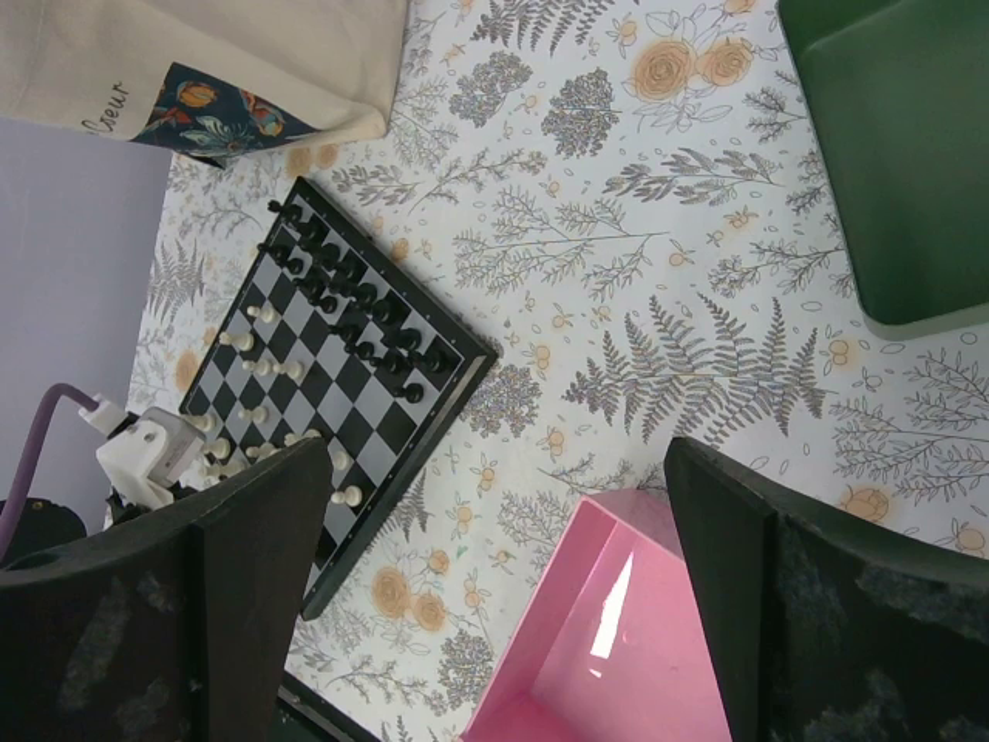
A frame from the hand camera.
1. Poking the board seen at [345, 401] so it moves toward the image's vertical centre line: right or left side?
left
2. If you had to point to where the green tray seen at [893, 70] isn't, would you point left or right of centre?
left
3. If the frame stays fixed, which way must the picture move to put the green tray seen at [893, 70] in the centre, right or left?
left
